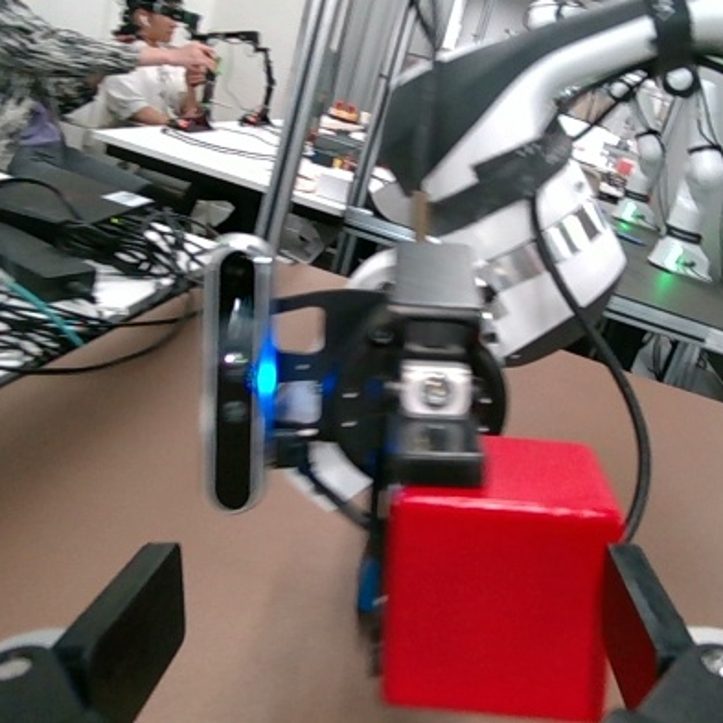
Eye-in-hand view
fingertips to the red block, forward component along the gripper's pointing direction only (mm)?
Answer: 41 mm
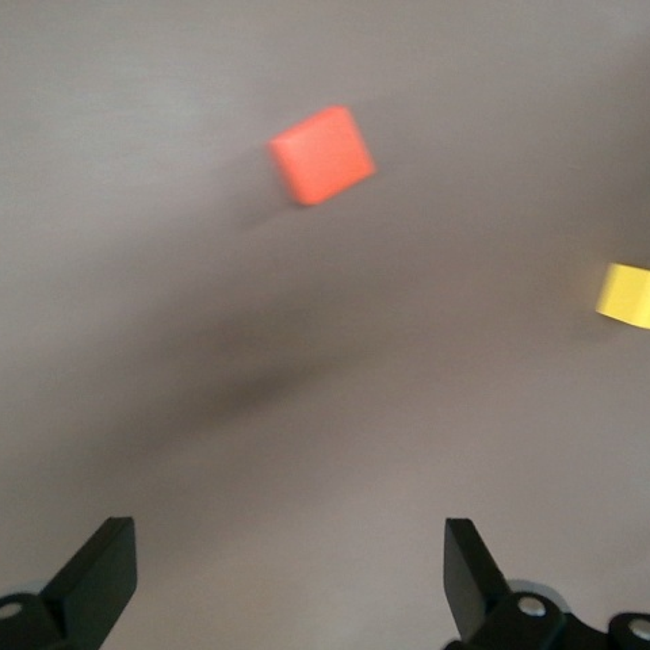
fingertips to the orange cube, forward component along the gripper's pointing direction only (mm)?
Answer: 201 mm
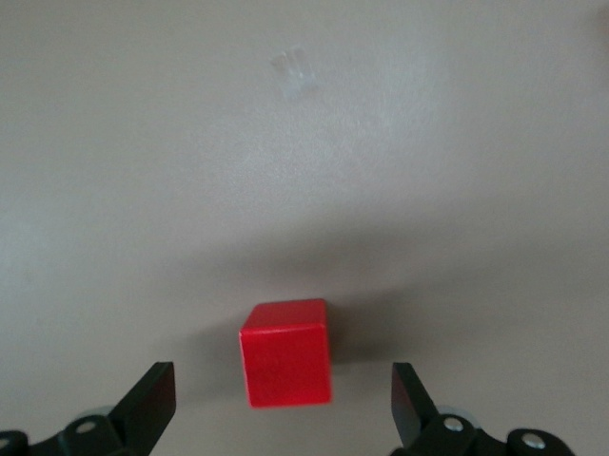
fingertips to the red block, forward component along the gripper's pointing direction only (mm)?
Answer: 41 mm
